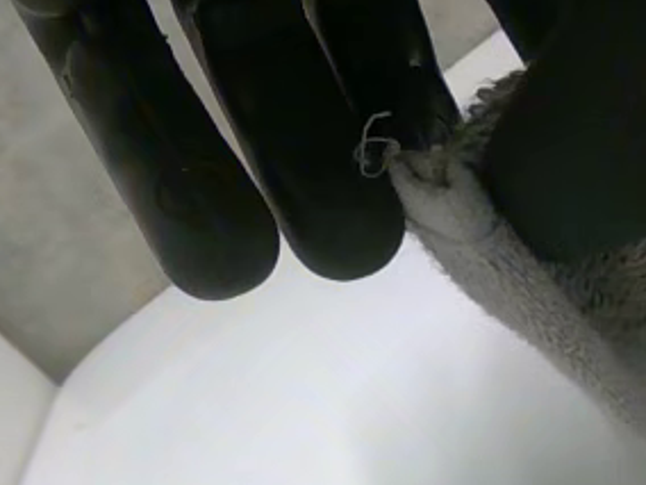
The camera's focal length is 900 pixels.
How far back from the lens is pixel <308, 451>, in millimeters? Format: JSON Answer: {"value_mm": 321}
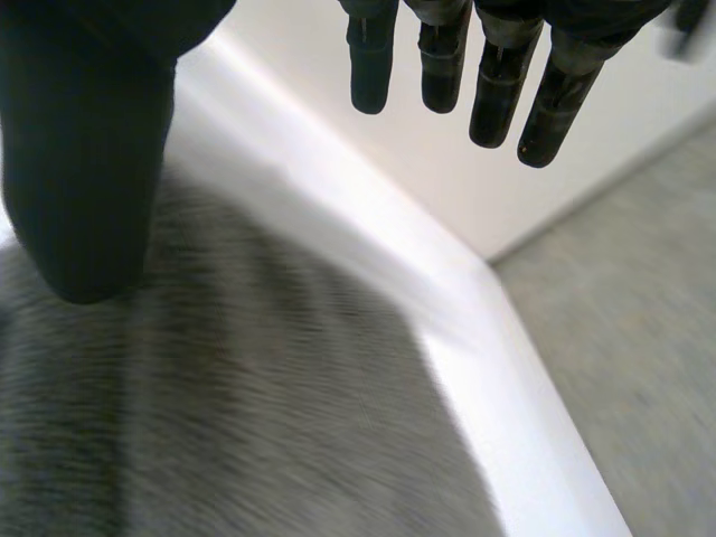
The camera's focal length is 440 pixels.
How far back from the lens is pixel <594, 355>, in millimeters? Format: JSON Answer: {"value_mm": 691}
